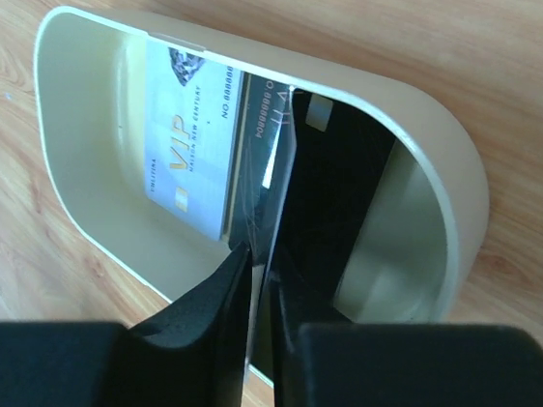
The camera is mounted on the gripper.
> Suppose the image is cut in two down the middle and only the right piece is saved. Is the part of the oval beige tray at x=462, y=180 in the saved piece?
yes
> If a spotlight sweeping sideways lit the white credit card at x=182, y=156 first and then the black credit card at x=271, y=169, which way was it moving, left or right?
right
> A curtain drawn across the picture starting from the left side would cover which first, the black credit card at x=271, y=169 or the white credit card at x=182, y=156?
the white credit card
